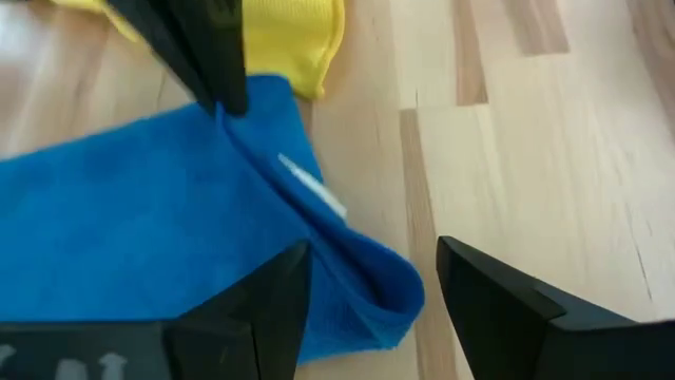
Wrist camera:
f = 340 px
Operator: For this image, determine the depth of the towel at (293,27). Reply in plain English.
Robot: The distance from the camera to the towel at (293,27) is 179 mm.
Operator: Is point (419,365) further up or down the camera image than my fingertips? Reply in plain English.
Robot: Point (419,365) is further down in the camera image.
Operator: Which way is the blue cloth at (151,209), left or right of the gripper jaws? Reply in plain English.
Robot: Measured against the claw, the blue cloth lies left.
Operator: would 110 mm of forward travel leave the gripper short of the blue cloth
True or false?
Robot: False.
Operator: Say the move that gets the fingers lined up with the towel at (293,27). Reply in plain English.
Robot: Lining the jaws up with the towel at (293,27) requires a translation of 35 mm to the left and 76 mm up.
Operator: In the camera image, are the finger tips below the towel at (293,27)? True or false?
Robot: True.
